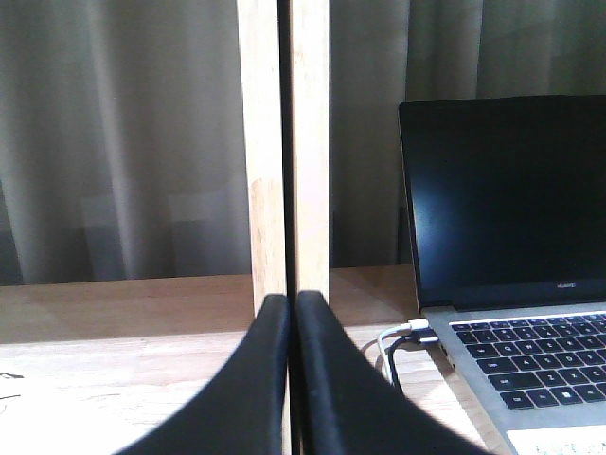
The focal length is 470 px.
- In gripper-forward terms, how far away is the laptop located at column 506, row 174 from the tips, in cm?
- Projected onto the approach axis, the distance from the fingertips to the laptop located at column 506, row 174 comes to 35.5 cm.
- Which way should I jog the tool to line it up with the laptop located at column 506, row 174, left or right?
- From the hand's current position, the laptop located at column 506, row 174 is to the right.
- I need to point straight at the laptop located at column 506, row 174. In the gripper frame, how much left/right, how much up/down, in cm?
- To line the gripper up with the laptop located at column 506, row 174 in its own frame, it should move 22.4 cm right and 7.5 cm down.
